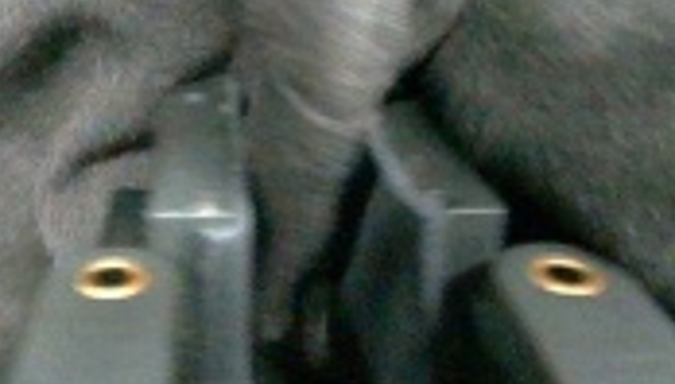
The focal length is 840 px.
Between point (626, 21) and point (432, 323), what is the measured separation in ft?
0.105

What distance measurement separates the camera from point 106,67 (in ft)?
0.338

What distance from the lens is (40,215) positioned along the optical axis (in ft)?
0.352

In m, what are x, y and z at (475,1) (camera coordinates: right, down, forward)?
(0.014, -0.019, 0.086)

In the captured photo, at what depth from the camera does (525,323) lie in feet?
0.223

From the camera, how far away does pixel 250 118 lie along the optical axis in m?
0.091

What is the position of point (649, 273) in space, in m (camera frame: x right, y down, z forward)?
(0.028, 0.007, 0.084)

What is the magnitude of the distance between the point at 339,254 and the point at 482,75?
25 mm

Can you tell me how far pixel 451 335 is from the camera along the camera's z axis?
3.16 inches

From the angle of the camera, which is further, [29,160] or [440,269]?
[29,160]

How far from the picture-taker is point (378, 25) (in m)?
0.077

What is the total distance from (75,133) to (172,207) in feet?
0.117

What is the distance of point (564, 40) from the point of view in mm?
81

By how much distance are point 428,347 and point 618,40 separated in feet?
0.107

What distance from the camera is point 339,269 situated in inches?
3.80

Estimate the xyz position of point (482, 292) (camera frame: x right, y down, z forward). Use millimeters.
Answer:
(12, 8, 74)

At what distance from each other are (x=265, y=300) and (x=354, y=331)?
0.034 ft

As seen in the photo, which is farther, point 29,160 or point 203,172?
point 29,160

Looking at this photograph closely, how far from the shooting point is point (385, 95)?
0.310ft

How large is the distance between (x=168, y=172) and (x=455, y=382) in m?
0.033
